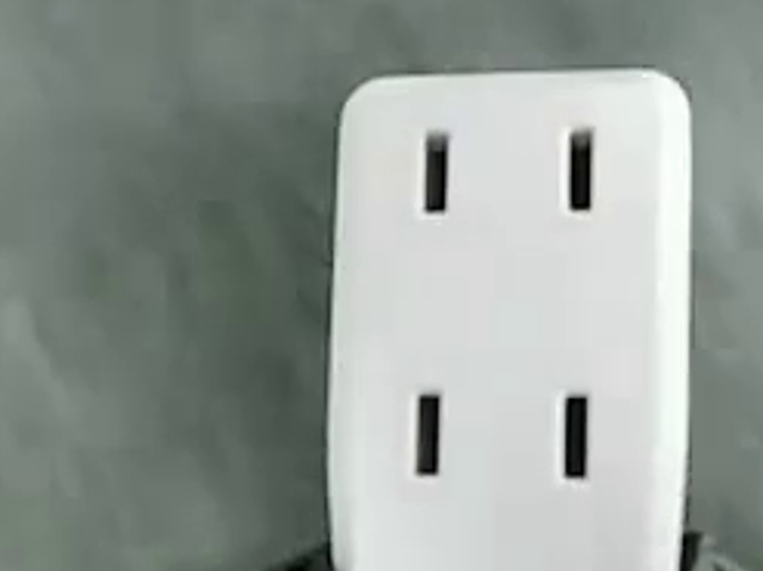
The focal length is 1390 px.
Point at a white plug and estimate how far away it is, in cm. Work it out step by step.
Position in the image: (511, 334)
Edge pixels: (331, 407), (687, 411)
Size in the image = sqrt((687 - 331)**2 + (411 - 407)**2) = 356 px
True size ~ 3.0 cm
Distance from the camera = focal length * true size / size in the image = 1390 * 3.0 / 356 = 11.7 cm
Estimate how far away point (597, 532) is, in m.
0.12
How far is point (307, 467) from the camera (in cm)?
14.5
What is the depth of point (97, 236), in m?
0.15
